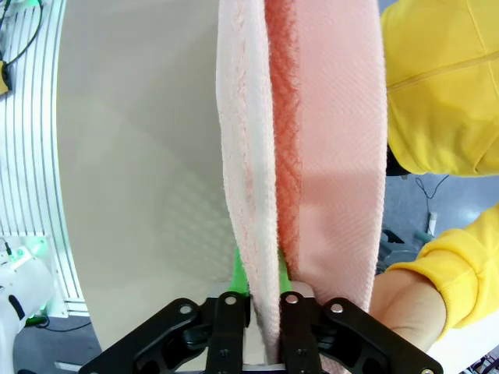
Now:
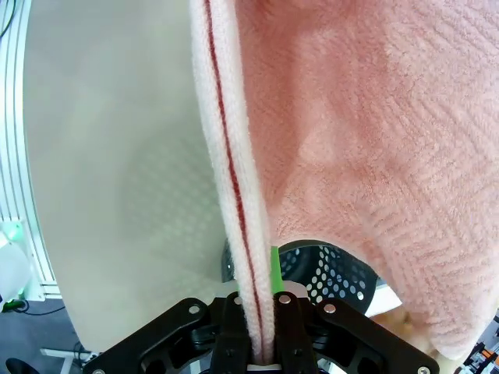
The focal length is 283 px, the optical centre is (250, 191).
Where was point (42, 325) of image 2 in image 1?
[57, 339]
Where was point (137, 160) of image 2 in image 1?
[176, 178]
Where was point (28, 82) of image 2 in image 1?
[60, 95]
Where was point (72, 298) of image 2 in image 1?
[100, 316]
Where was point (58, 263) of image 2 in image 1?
[87, 281]
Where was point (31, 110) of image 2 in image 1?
[63, 123]
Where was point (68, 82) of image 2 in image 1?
[103, 97]
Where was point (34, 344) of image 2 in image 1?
[47, 357]
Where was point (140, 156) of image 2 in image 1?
[179, 174]
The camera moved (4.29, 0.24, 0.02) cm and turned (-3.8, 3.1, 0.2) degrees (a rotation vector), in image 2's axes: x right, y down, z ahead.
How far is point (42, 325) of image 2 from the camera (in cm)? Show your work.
In image 1: (57, 339)
Lens distortion: too large to triangulate
Depth ≈ 140.6 cm
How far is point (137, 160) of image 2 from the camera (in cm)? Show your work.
In image 1: (176, 178)
Lens distortion: too large to triangulate
Depth ≈ 46.3 cm
